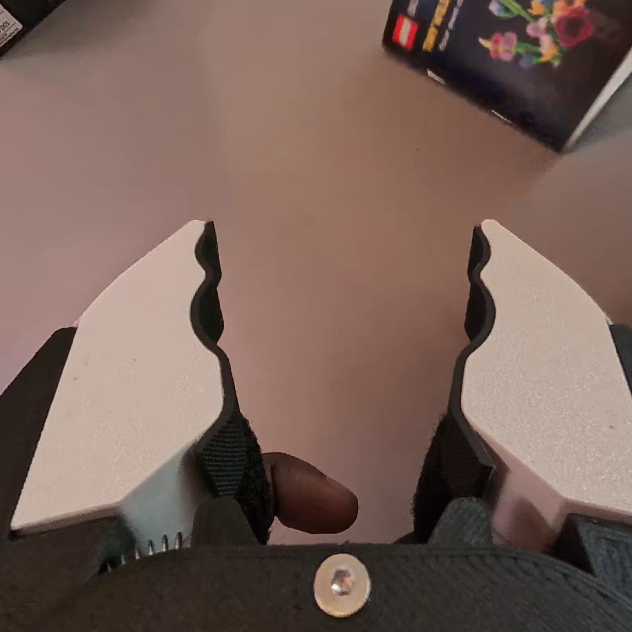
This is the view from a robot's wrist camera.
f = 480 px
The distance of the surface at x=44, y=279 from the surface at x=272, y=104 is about 0.165 metres.
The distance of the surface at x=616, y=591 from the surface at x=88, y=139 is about 0.331 metres.
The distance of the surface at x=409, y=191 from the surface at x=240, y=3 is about 0.181 metres.
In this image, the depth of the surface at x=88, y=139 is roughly 0.296 metres.
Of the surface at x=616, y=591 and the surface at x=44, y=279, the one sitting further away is the surface at x=44, y=279.
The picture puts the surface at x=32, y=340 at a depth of 0.274 metres.
